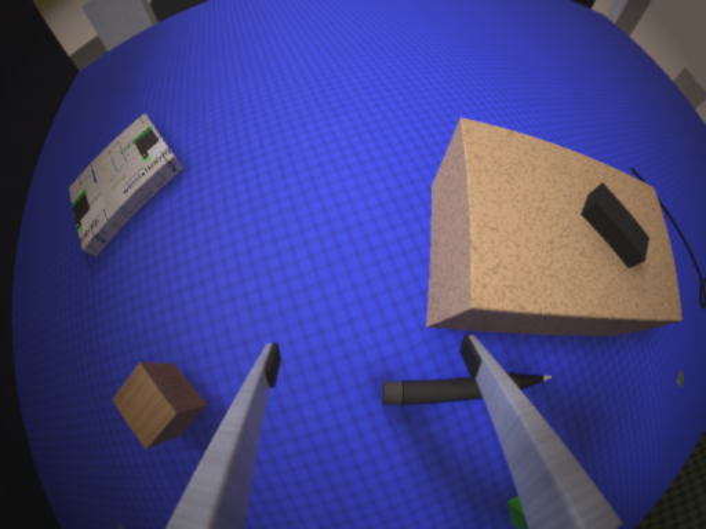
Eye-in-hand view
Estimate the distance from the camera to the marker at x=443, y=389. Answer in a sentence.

The camera is 0.17 metres from the marker at x=443, y=389.

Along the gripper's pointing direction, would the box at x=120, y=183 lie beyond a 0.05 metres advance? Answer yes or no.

Yes

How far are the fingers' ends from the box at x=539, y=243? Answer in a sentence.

It measures 0.10 metres.

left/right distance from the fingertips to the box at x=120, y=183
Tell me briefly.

Best guess: 0.23 metres left.

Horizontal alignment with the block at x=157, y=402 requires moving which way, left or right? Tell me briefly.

Looks like left.

